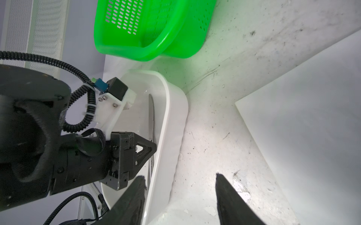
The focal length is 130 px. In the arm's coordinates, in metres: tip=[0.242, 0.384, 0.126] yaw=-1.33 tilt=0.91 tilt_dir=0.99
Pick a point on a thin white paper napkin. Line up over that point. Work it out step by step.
Thin white paper napkin: pixel (303, 116)
Where the gripper would land: (228, 157)
Error right in the image ≈ 0.078 m
Error up in the image ≈ 0.047 m
Image right, in the arm's axes = (cos(yaw), sin(yaw)) = (cos(-1.33), sin(-1.33)) = (0.238, -0.971)
Image up, in the arm's axes = (-sin(yaw), cos(yaw)) = (0.971, 0.238)
Move = error right × image right + error up × image up = 0.078 × (0.238, -0.971) + 0.047 × (0.971, 0.238) = (0.064, -0.065) m
New position = tip + move = (0.242, 0.384) + (0.064, -0.065) = (0.306, 0.319) m
Length of the move = √(0.064² + (-0.065)²) = 0.091 m
Lined up to begin with (within 0.02 m)? 0.091 ≥ 0.02, so no
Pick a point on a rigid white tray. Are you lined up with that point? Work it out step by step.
Rigid white tray: pixel (171, 109)
Where the gripper would land: (228, 157)
Error right in the image ≈ -0.048 m
Error up in the image ≈ 0.061 m
Image right, in the arm's axes = (cos(yaw), sin(yaw)) = (cos(-1.33), sin(-1.33)) = (0.238, -0.971)
Image up, in the arm's axes = (-sin(yaw), cos(yaw)) = (0.971, 0.238)
Move = error right × image right + error up × image up = -0.048 × (0.238, -0.971) + 0.061 × (0.971, 0.238) = (0.048, 0.061) m
New position = tip + move = (0.242, 0.384) + (0.048, 0.061) = (0.290, 0.445) m
Length of the move = √(0.048² + 0.061²) = 0.078 m
Lined up (within 0.02 m)? 0.078 ≥ 0.02, so no
